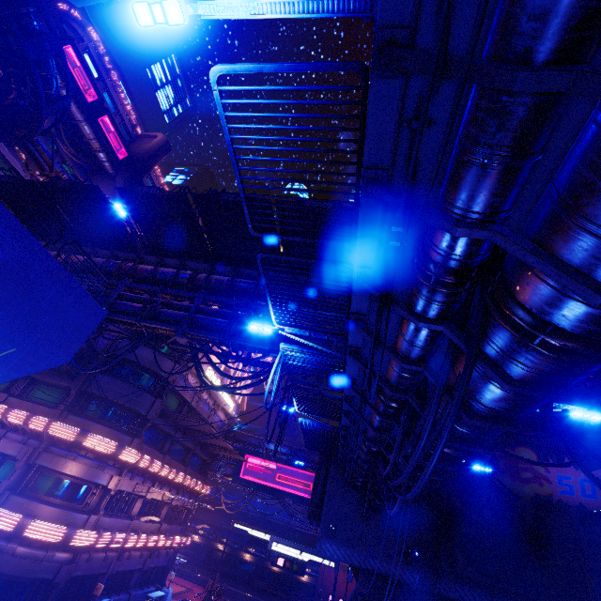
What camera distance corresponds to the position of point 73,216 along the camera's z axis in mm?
18250

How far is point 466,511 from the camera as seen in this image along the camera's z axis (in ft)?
63.3

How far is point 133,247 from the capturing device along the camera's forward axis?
741 inches

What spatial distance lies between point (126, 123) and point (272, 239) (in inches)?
2197

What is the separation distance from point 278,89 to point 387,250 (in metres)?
3.00

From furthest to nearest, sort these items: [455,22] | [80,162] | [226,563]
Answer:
[226,563] → [80,162] → [455,22]

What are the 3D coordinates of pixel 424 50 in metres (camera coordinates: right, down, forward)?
(1.36, -2.73, 3.27)

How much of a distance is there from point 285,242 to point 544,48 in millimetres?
13309

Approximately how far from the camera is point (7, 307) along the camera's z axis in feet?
33.4

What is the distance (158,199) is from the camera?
15.4m

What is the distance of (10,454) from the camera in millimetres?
18844

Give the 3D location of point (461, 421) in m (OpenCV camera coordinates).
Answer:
(3.29, 2.47, 6.14)

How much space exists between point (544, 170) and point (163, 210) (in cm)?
1618

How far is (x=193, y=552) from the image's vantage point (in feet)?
173

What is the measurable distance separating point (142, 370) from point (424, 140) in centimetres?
2522

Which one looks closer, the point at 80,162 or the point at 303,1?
the point at 303,1

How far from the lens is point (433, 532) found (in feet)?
61.7

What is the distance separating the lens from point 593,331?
3.32 meters

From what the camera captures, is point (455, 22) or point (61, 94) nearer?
point (455, 22)

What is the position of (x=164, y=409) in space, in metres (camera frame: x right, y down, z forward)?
(-10.94, 8.82, 24.22)

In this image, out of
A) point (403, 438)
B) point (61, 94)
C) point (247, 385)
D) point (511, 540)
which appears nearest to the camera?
point (403, 438)

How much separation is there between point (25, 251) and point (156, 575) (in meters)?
33.3

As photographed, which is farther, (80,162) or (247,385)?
(80,162)
